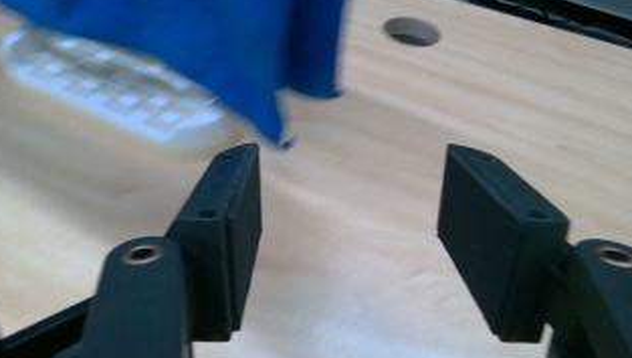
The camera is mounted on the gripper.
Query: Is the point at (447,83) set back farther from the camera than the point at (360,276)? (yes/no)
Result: yes
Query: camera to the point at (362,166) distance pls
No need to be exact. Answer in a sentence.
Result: Measured from the camera, the point at (362,166) is 0.26 metres away.
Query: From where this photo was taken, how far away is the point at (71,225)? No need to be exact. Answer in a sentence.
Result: From where the picture was taken, the point at (71,225) is about 0.22 metres away.
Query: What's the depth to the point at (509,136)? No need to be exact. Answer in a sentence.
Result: The distance between the camera and the point at (509,136) comes out to 0.29 metres.
